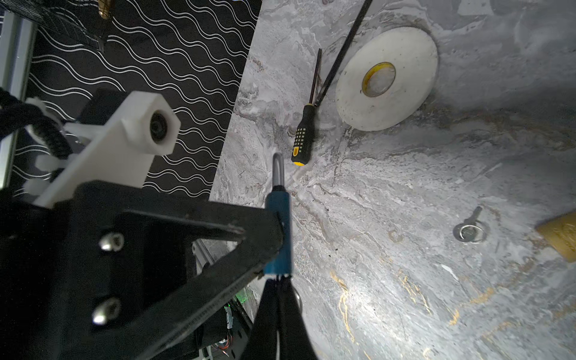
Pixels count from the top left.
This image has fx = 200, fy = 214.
Moving straight along its axis, the tool tip reaches the level of the screwdriver at pixel (304, 131) after 24.5 centimeters.
The alignment correction needed for the screwdriver at pixel (304, 131) in the gripper frame is 4.5 centimeters right and 0.3 centimeters up.
